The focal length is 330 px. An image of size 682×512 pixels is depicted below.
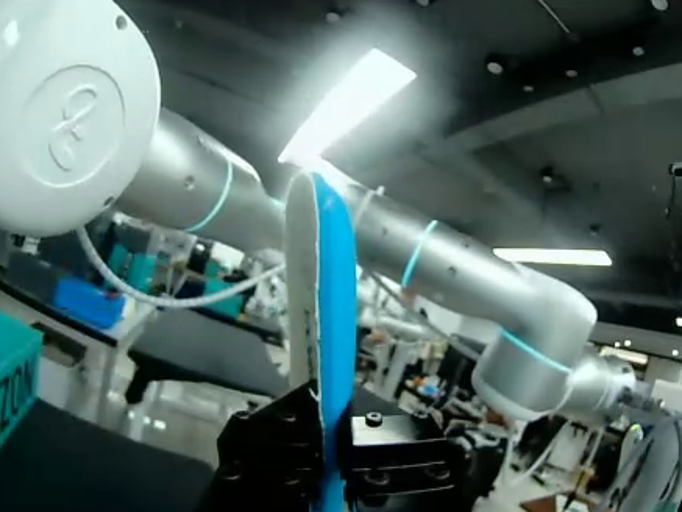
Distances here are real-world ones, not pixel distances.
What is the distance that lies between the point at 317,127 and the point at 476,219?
225.1 cm

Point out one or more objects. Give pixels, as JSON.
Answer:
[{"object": "insole", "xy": [326, 306]}]

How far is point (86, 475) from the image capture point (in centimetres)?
34.2

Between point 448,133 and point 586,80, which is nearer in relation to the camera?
point 586,80

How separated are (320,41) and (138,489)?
2.705m

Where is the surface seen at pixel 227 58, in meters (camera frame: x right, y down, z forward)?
(-1.053, -1.873, 2.577)

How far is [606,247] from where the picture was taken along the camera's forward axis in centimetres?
298.9

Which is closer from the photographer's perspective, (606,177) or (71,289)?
(71,289)

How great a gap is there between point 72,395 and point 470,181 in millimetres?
3581

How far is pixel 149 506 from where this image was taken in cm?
36.6

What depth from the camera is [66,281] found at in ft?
3.807

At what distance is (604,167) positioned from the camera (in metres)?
2.037

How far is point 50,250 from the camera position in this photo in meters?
1.419

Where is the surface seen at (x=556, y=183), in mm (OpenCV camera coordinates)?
(2011, -690, 2559)

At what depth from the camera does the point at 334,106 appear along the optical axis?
7.261 ft

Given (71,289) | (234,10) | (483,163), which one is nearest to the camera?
(71,289)

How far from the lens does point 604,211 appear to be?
8.242ft

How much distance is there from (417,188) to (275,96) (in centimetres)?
182.6
